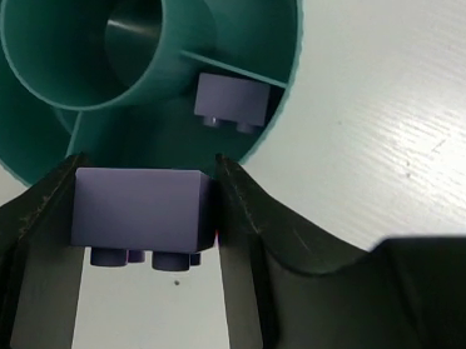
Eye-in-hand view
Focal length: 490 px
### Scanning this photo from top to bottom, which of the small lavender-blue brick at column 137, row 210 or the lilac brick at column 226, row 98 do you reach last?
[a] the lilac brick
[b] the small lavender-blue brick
[b]

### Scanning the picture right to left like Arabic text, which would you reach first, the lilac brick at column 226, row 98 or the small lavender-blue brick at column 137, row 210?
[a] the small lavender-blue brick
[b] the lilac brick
[b]

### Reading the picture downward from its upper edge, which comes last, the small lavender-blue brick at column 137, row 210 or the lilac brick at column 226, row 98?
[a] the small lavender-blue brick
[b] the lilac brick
[a]

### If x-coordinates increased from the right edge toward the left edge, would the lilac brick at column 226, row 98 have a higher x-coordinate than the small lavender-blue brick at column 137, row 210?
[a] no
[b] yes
[a]

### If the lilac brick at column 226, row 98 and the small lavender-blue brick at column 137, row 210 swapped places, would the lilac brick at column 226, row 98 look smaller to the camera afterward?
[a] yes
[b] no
[b]

